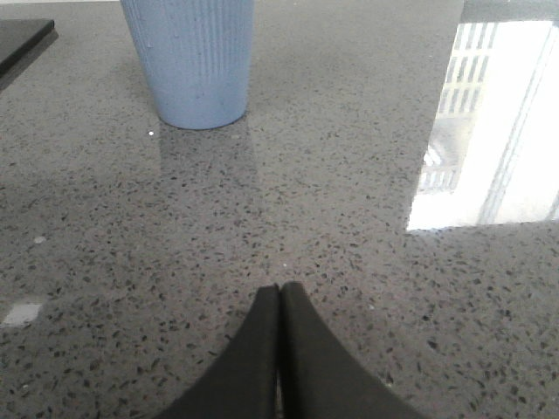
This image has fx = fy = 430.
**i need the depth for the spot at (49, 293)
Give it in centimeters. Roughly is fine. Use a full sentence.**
The spot at (49, 293) lies at roughly 16 centimeters from the camera.

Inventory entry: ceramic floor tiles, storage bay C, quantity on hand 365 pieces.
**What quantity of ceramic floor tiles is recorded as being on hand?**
The recorded quantity on hand is 365 pieces.

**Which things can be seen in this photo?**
A speckled grey surface, a blue cup-like object, part of a dark object and the dark tips of the gripper can be seen.

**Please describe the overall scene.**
The photo shows a glossy, speckled grey surface with a blue, cup-like object standing near the top and a dark object at the upper left edge. Bright light is reflected on the right side of the surface. The dark, tapered tips of the gripper extend into view from the bottom.

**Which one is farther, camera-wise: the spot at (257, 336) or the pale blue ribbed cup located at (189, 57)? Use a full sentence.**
Measured from the camera, the farther of the spot at (257, 336) and the pale blue ribbed cup located at (189, 57) is the pale blue ribbed cup located at (189, 57).

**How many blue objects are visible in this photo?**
There is one blue object visible.

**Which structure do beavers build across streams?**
Beavers build dams across streams.

